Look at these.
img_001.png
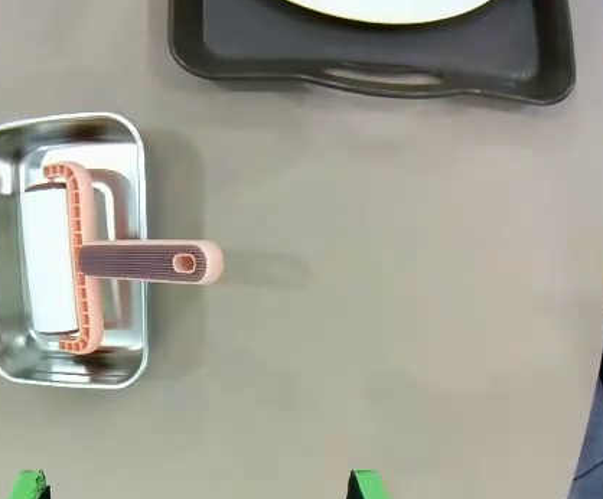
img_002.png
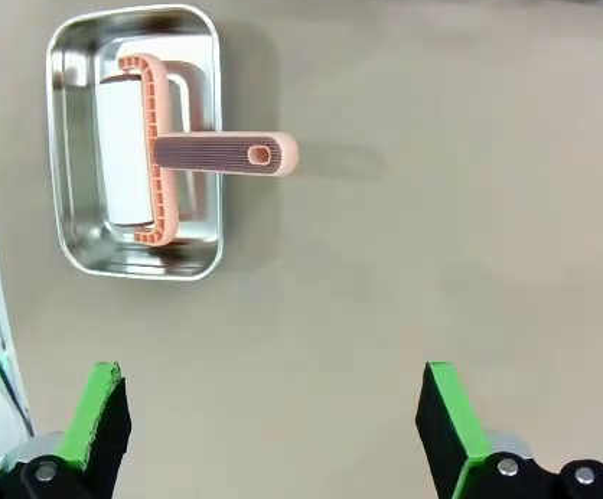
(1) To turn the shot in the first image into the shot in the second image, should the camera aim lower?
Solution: yes
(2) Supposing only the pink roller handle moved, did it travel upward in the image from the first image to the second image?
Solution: yes
